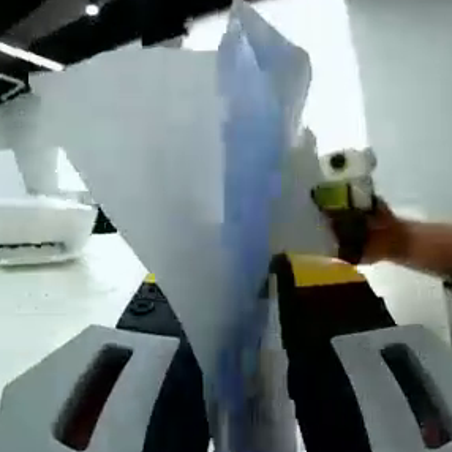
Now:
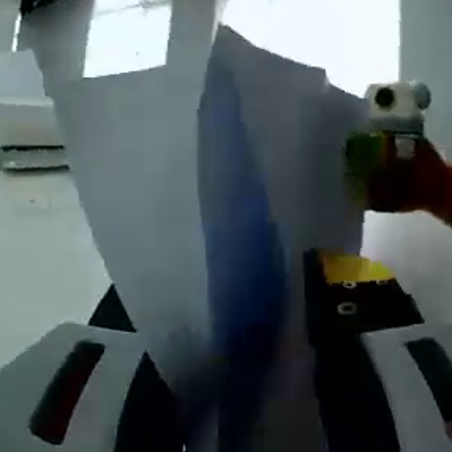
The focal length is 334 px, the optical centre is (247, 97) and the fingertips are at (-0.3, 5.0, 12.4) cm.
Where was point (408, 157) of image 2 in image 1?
[365, 208]
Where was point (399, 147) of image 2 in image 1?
[356, 197]
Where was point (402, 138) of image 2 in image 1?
[358, 189]
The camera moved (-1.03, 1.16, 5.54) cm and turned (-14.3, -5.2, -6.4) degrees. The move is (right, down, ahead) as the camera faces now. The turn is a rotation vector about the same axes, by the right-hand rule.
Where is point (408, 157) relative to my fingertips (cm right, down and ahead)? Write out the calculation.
In image 1: (365, 208)
Lens distortion: too large to triangulate
Depth by eye ≈ 32.0 cm
Right of the camera ≈ 17.0 cm
Down from the camera ≈ 6.4 cm
Offset = (right, down, depth) − fingertips = (17.0, 6.4, 32.0) − (-0.3, 5.0, 12.4) = (17.3, 1.4, 19.6) cm
Is that point where the fingertips would close? no
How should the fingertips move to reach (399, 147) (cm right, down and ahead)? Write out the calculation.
In image 1: (356, 197)
Lens distortion: too large to triangulate
Depth by eye ≈ 31.0 cm
Right of the camera ≈ 15.3 cm
Down from the camera ≈ 5.1 cm
Offset = (right, down, depth) − fingertips = (15.3, 5.1, 31.0) − (-0.3, 5.0, 12.4) = (15.6, 0.1, 18.6) cm
Is that point where the fingertips would close? no
